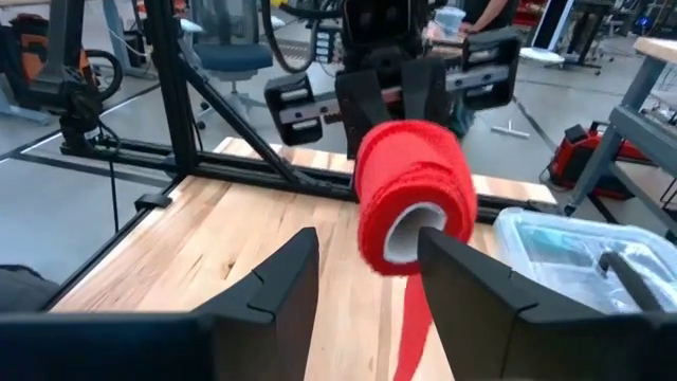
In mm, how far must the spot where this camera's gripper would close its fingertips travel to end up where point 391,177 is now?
26

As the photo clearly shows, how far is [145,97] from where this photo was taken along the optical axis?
10.134 ft

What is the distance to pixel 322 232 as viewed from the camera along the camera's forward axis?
0.585 meters

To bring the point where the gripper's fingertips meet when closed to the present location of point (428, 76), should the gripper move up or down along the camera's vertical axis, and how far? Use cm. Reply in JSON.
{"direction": "up", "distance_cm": 8.6}

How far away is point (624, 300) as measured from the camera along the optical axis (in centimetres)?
31.0

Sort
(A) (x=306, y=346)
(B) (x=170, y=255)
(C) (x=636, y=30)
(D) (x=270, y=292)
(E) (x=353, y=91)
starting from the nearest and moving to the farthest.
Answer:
(D) (x=270, y=292)
(A) (x=306, y=346)
(E) (x=353, y=91)
(B) (x=170, y=255)
(C) (x=636, y=30)

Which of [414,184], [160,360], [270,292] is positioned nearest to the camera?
[160,360]

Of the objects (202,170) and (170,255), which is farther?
(202,170)

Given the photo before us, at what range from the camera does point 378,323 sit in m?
0.443

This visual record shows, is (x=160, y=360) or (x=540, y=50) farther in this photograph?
(x=540, y=50)

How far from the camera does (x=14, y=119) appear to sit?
8.251 ft

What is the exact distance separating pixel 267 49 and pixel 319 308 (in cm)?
260.7

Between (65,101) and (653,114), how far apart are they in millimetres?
2155

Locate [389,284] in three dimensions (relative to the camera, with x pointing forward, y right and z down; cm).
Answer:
(50.1, 7.7, 14.2)

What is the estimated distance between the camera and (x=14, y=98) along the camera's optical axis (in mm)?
2573

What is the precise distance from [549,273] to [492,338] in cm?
35.4

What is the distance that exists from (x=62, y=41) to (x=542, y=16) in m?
3.311

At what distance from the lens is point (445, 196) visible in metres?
0.113

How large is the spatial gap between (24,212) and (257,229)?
184.3 cm

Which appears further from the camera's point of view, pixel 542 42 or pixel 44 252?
pixel 542 42

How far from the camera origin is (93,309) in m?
0.422

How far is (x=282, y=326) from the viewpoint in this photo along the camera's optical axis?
6.1 cm

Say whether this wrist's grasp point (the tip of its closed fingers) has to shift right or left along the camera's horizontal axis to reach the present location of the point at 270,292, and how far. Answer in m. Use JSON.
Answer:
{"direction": "left", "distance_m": 0.023}

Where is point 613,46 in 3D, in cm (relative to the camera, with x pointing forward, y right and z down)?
(516.5, 422.8, -217.2)

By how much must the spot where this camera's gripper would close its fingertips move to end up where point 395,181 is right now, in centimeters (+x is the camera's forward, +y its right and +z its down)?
(0.7, 0.9, -2.1)

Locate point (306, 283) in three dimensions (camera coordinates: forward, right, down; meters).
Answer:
(0.082, -0.008, 0.023)

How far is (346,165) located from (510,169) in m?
2.177
